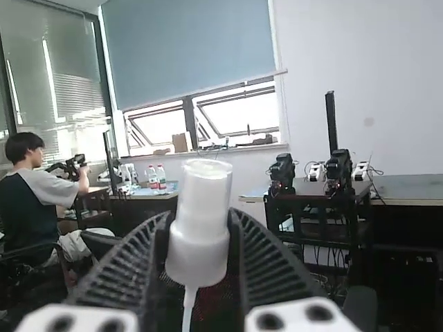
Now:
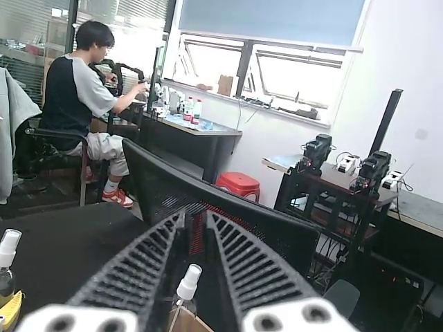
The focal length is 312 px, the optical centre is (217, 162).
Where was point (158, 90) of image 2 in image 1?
[117, 171]
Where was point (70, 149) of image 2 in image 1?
[45, 261]
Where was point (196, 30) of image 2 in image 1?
[135, 105]
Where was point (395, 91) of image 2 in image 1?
[328, 94]
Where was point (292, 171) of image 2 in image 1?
[268, 198]
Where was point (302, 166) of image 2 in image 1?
[274, 190]
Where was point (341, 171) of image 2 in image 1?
[313, 180]
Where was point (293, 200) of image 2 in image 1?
[280, 225]
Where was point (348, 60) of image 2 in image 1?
[278, 83]
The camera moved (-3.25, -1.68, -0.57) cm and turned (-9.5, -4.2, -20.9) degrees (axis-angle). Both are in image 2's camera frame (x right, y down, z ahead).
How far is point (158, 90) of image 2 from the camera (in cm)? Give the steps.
In image 1: (117, 171)
Lens distortion: small
With the camera's turn undone = (117, 171) rotated by (9.5, 4.2, 20.9) degrees = (152, 88)
Disparity in x = 152 - 158 = -6 px, too small to triangulate
Estimated depth ≈ 228.8 cm
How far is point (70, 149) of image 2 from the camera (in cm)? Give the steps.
In image 1: (45, 261)
Lens distortion: small
With the camera's turn undone = (45, 261) rotated by (9.5, 4.2, 20.9) degrees = (63, 146)
Disparity in x = 63 - 70 = -7 px, too small to triangulate
Estimated depth ≈ 173.0 cm
